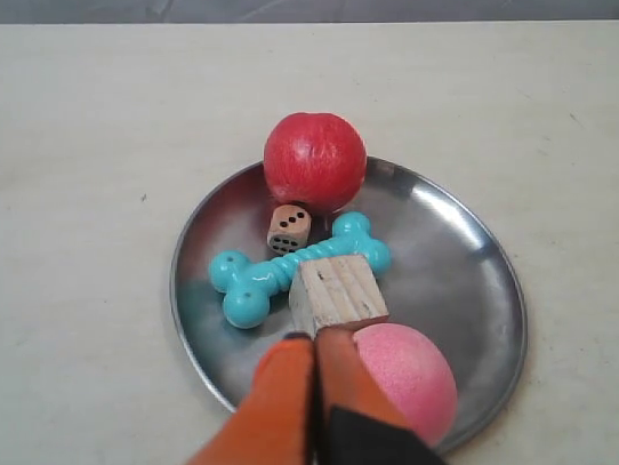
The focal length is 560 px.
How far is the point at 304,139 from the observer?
412mm

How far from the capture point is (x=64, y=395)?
0.34 meters

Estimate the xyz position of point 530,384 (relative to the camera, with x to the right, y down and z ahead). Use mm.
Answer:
(158, 109, 407)

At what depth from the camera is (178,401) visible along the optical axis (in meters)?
0.35

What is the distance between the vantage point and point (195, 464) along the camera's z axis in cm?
7.1

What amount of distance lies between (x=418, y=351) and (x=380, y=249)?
113 mm

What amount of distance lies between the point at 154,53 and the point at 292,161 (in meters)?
0.25

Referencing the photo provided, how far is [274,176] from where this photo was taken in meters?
0.42

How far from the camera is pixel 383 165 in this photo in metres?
0.50

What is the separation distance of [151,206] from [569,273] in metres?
0.35

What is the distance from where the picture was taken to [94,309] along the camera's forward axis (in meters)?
0.38

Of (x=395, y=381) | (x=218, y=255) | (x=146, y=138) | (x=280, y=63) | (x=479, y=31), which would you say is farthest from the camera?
(x=479, y=31)

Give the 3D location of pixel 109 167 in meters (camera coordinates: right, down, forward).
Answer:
(-0.164, -0.053, 0.463)

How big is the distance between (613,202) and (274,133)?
0.34 m

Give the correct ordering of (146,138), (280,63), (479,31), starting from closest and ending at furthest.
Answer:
(146,138)
(280,63)
(479,31)

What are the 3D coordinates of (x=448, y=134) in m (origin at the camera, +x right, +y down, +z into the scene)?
(0.140, -0.099, 0.568)

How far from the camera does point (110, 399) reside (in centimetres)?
34.9

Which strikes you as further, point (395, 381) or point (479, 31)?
point (479, 31)

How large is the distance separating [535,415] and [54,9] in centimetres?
69.0

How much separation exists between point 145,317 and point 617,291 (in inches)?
14.98

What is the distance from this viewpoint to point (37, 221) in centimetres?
41.9

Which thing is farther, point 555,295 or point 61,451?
point 555,295

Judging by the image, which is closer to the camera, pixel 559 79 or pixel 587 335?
pixel 587 335
